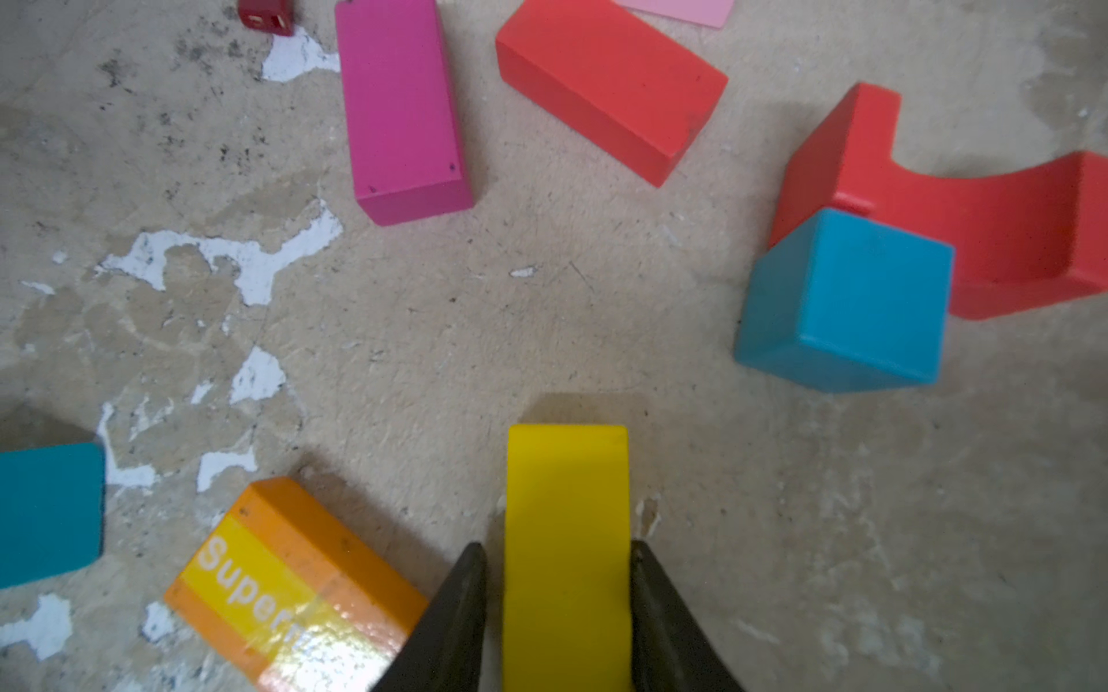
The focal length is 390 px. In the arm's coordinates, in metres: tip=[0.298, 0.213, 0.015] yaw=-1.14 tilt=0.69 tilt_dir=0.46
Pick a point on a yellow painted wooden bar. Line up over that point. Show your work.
Yellow painted wooden bar: at (566, 478)
Where the gripper would land: (548, 566)
Offset right in the picture ≈ 0.005 m
Offset up in the picture ≈ 0.020 m
Picture right, in the arm's axes = (cos(yaw), sin(yaw)) = (cos(-1.14), sin(-1.14)) = (0.418, -0.909)
Picture up, in the arm's axes = (-sin(yaw), cos(yaw)) = (0.909, 0.418)
Move = offset right × picture right + offset up × picture up = 0.005 × (0.418, -0.909) + 0.020 × (0.909, 0.418) = (0.020, 0.004) m
Target = tip + move = (0.298, 0.213) + (0.020, 0.004) = (0.318, 0.217) m
Distance to move = √(0.020² + 0.004²) = 0.02040 m
Already lined up (within 0.02 m)? 0.02040 ≥ 0.02, so no
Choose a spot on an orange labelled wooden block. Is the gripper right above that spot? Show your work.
Orange labelled wooden block: at (288, 574)
Where the gripper would land: (548, 566)
Offset right in the picture ≈ -0.056 m
Offset up in the picture ≈ 0.002 m
Picture right, in the arm's axes = (cos(yaw), sin(yaw)) = (cos(-1.14), sin(-1.14)) = (0.418, -0.909)
Picture up, in the arm's axes = (-sin(yaw), cos(yaw)) = (0.909, 0.418)
Move = offset right × picture right + offset up × picture up = -0.056 × (0.418, -0.909) + 0.002 × (0.909, 0.418) = (-0.022, 0.052) m
Target = tip + move = (0.298, 0.213) + (-0.022, 0.052) = (0.276, 0.265) m
Distance to move = √((-0.022)² + 0.052²) = 0.056 m
Lined up (within 0.02 m)? 0.056 ≥ 0.02, so no
